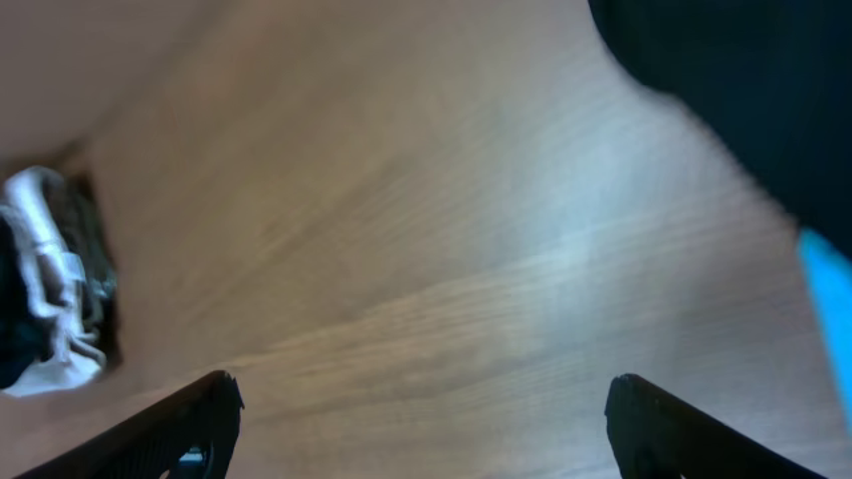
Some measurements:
### lateral/vertical alignment correction for the black shirt at 746,92
(A) right 187 millimeters, up 45 millimeters
(B) left 187 millimeters, up 45 millimeters
(C) right 187 millimeters, down 45 millimeters
(D) left 187 millimeters, down 45 millimeters
A

### quick check: the blue strip at 830,288 left or right of the tool tip
(A) right
(B) left
A

### What's the remaining forward stroke to the black shirt at 746,92?
(A) 46 millimeters
(B) 93 millimeters
(C) 388 millimeters
(D) 190 millimeters
D

